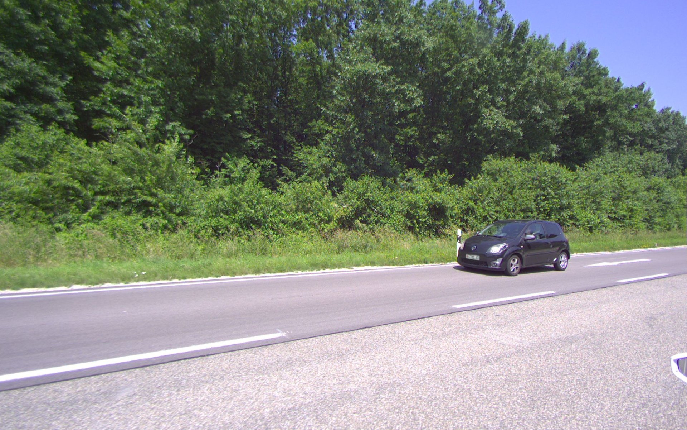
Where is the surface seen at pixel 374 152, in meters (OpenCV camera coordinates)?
(1.92, -4.14, 23.44)

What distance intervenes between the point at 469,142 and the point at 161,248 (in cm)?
2652

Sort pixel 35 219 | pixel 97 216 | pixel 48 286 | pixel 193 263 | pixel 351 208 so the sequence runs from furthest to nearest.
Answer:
pixel 351 208 > pixel 97 216 > pixel 35 219 > pixel 193 263 > pixel 48 286

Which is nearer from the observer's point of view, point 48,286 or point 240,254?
point 48,286

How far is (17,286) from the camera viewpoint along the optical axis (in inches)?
259

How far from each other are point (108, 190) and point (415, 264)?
1039cm

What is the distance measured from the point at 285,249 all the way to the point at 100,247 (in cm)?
506

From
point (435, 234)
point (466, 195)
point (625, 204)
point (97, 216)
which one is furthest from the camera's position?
point (625, 204)

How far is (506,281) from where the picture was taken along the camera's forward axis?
8.12 m

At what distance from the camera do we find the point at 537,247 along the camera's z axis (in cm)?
1010

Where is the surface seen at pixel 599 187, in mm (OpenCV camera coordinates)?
(18044, -2085, 25127)

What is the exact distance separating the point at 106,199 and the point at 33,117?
30.9ft

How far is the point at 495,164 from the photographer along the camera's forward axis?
22.2 metres

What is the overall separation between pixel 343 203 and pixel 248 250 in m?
5.83

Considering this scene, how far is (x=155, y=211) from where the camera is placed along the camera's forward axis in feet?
43.0

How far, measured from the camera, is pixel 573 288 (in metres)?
7.43

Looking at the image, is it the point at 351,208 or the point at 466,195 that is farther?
the point at 466,195

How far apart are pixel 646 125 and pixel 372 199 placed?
56.3m

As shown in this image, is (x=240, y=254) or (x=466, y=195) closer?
(x=240, y=254)

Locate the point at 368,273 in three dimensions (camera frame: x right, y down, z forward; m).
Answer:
(0.56, 1.33, 8.76)

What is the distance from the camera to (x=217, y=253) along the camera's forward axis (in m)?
10.3

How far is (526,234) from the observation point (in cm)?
1015

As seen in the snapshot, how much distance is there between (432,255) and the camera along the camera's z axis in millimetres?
12152
